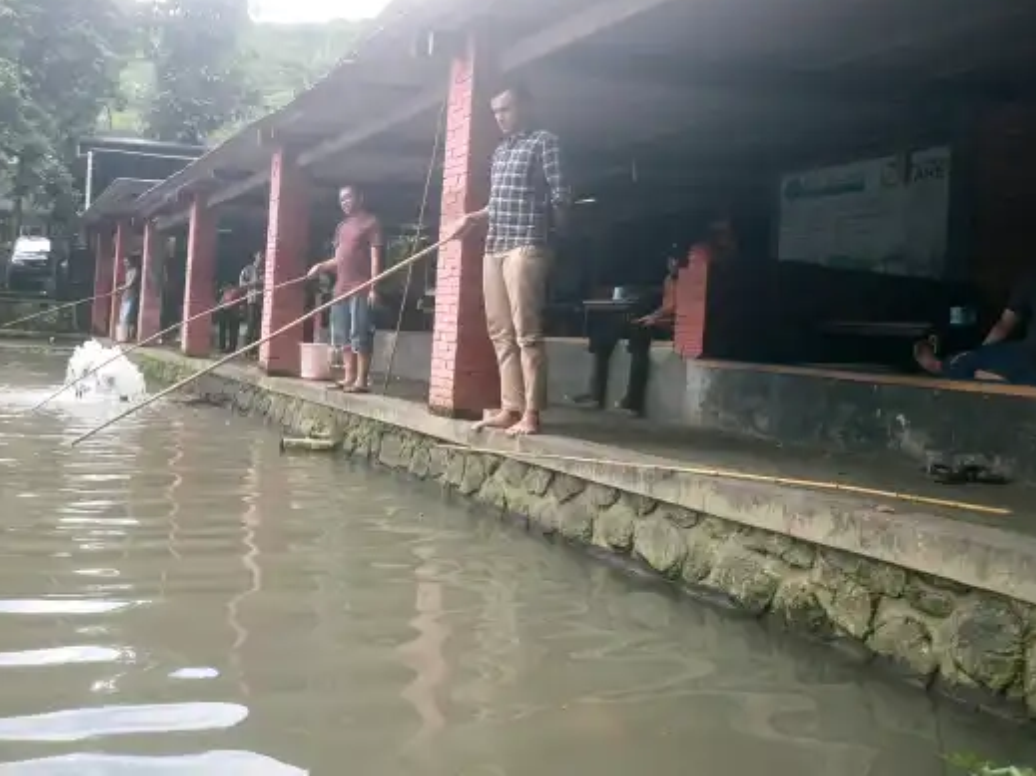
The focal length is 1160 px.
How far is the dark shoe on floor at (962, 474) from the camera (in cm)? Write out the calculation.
Endpoints: (927, 473), (1003, 474)
Real size ~ 33.4 cm
Size in the image = sqrt((1003 - 927)**2 + (474 - 473)**2) = 76 px
Distance = focal length * real size / size in the image = 1160 * 33.4 / 76 = 509.8 cm
